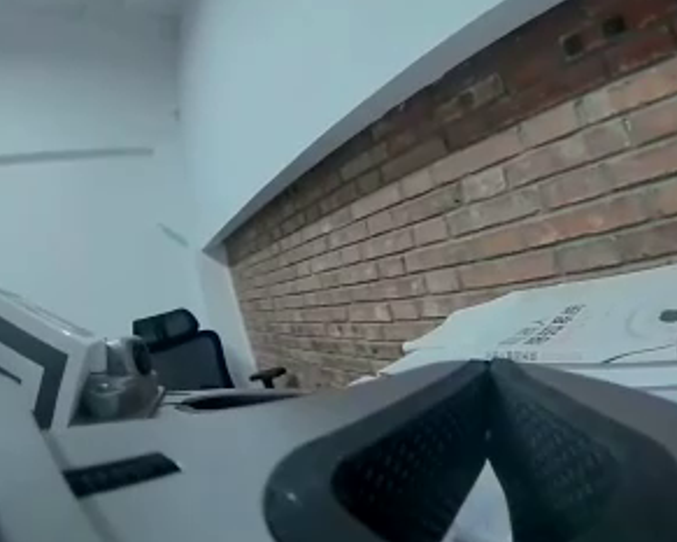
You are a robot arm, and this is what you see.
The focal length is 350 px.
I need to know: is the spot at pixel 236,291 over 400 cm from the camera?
Nope
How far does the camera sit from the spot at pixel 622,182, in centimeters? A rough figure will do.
39 cm or so.
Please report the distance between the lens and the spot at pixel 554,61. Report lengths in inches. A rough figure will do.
Roughly 17 in.
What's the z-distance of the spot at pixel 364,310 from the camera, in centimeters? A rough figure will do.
Around 113 cm.
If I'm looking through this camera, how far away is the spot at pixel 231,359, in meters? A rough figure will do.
Somewhere near 2.46 m.
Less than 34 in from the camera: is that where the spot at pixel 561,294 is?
Yep
